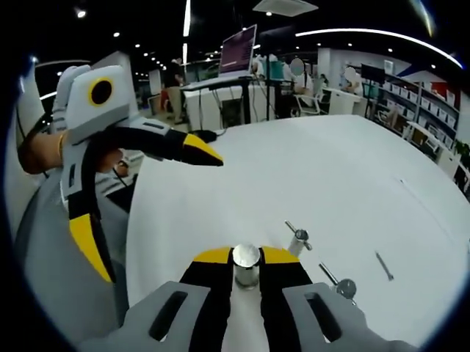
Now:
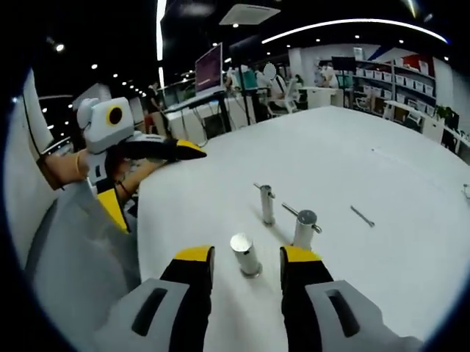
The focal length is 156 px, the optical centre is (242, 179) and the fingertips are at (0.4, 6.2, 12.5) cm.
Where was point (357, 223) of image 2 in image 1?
[379, 274]
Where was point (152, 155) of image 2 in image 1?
[150, 149]
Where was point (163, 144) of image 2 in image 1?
[165, 137]
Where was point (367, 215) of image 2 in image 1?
[389, 265]
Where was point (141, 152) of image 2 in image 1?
[136, 144]
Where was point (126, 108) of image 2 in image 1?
[121, 82]
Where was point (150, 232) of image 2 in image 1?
[143, 234]
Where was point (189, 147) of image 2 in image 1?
[197, 148]
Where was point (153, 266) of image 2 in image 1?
[142, 278]
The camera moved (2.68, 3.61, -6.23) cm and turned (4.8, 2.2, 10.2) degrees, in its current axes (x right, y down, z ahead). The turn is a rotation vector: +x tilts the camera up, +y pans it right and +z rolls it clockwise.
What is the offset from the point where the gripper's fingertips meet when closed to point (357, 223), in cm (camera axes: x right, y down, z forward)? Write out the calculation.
Same point in image 1: (379, 274)
Lens distortion: too large to triangulate
Depth by eye: about 16.9 cm
Right of the camera: about 16.2 cm
Down from the camera: about 6.3 cm
From the fingertips = (right, down, depth) - fingertips = (16.2, 6.3, 16.9) - (0.4, 6.2, 12.5) = (15.8, 0.1, 4.4) cm
Would the fingertips close on that exact spot? no
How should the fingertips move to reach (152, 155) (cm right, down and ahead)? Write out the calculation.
Same point in image 1: (150, 149)
Lens distortion: too large to triangulate
Depth by eye: about 19.7 cm
Right of the camera: about -13.1 cm
Down from the camera: about -3.5 cm
From the fingertips = (right, down, depth) - fingertips = (-13.1, -3.5, 19.7) - (0.4, 6.2, 12.5) = (-13.5, -9.7, 7.2) cm
Would the fingertips close on that exact spot? no
